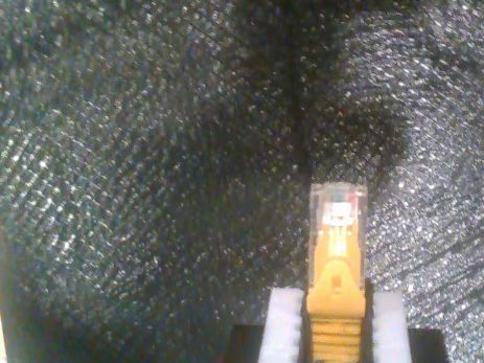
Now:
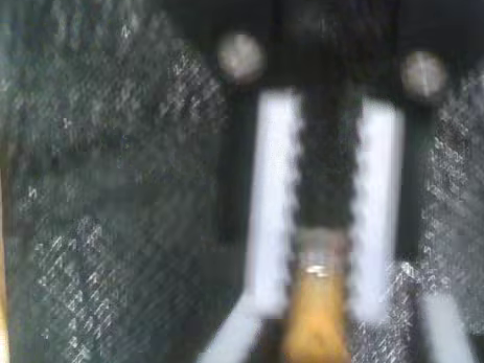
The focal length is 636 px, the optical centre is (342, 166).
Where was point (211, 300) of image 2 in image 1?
[197, 190]
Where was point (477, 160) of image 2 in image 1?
[466, 31]
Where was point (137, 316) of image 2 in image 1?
[122, 210]
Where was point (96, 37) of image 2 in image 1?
out of view
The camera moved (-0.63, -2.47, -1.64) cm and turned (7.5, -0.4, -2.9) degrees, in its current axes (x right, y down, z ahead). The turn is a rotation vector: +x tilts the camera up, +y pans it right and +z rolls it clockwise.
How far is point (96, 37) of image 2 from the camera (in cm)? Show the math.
Match in image 1: out of view, so can't triangulate
Depth ≈ 44.9 cm
